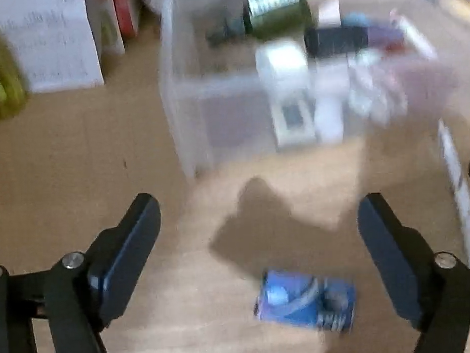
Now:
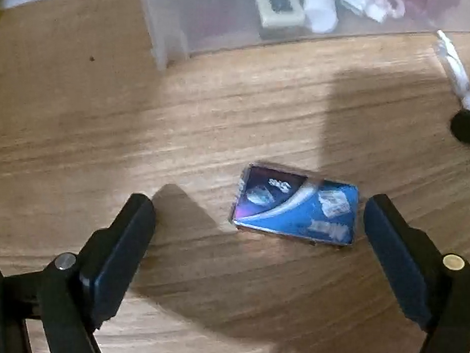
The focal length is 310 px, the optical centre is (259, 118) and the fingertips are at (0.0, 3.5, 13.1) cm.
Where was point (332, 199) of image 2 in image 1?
[337, 295]
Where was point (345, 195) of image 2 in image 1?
[347, 289]
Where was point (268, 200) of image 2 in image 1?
[286, 296]
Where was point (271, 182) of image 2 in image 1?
[288, 282]
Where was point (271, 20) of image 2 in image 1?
[286, 135]
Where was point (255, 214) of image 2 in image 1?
[275, 306]
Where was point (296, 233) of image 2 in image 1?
[307, 322]
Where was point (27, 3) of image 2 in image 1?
[54, 91]
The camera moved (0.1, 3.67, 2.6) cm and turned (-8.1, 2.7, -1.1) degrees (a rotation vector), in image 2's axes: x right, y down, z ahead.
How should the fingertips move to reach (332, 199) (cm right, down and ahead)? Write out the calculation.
Same point in image 1: (337, 295)
Lens distortion: too large to triangulate
Depth ~ 12.1 cm
Right of the camera ~ 3.0 cm
Down from the camera ~ 3.3 cm
Offset = (right, down, depth) - fingertips = (3.0, 3.3, 12.1) - (0.0, 3.5, 13.1) = (3.0, -0.2, -1.0) cm
Between the fingers? maybe
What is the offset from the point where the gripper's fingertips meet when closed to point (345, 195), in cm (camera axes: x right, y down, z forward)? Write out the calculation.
Same point in image 1: (347, 289)
Lens distortion: too large to triangulate
Depth ~ 12.2 cm
Right of the camera ~ 3.6 cm
Down from the camera ~ 3.2 cm
Offset = (right, down, depth) - fingertips = (3.6, 3.2, 12.2) - (0.0, 3.5, 13.1) = (3.6, -0.3, -0.9) cm
Between the fingers? maybe
